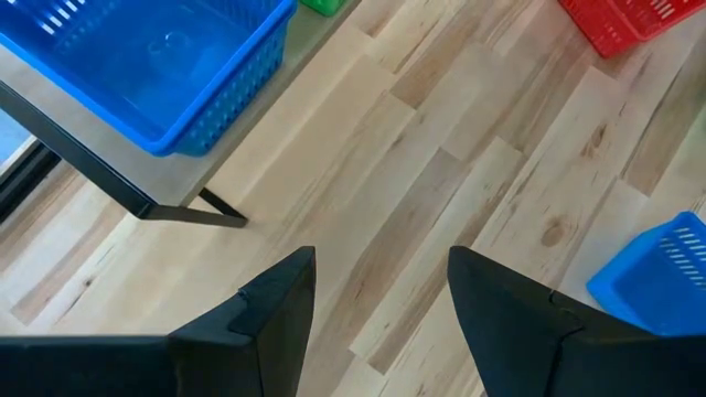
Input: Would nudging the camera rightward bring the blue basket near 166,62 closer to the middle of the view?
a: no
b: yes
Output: a: no
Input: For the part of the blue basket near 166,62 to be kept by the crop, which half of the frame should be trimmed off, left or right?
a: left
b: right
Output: b: right
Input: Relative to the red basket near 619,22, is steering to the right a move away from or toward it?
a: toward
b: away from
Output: a: toward
